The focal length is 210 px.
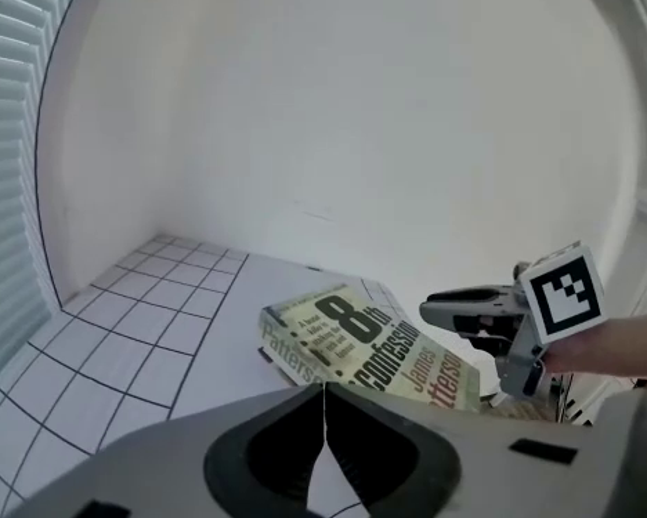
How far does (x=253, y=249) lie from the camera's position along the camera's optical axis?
49.0 centimetres

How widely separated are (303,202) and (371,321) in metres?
0.316

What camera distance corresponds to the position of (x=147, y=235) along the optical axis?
38.8 centimetres

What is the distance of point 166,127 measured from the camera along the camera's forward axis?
352 millimetres

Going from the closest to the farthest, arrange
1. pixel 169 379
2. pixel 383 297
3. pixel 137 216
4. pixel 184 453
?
pixel 184 453 → pixel 169 379 → pixel 137 216 → pixel 383 297

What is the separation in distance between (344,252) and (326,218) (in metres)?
0.096

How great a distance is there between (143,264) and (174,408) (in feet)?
0.964

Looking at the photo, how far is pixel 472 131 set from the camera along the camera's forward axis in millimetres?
439

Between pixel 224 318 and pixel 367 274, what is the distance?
38.6cm

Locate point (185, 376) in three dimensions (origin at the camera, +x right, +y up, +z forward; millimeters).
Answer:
(-146, -121, 173)

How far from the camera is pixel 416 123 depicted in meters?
0.425

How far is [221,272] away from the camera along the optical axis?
0.376m

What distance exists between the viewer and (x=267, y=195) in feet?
1.483

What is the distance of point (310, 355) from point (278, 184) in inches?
14.94

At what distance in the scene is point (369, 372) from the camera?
178 millimetres

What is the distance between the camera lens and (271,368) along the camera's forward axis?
0.725 feet

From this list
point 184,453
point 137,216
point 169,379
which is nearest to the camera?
point 184,453

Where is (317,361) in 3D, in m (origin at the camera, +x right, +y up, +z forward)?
(-0.005, -0.093, 0.176)

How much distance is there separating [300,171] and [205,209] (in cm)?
23.1

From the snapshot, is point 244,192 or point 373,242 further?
point 373,242

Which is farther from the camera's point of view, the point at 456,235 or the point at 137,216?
the point at 456,235

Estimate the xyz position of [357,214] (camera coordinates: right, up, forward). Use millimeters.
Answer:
(80, 106, 494)
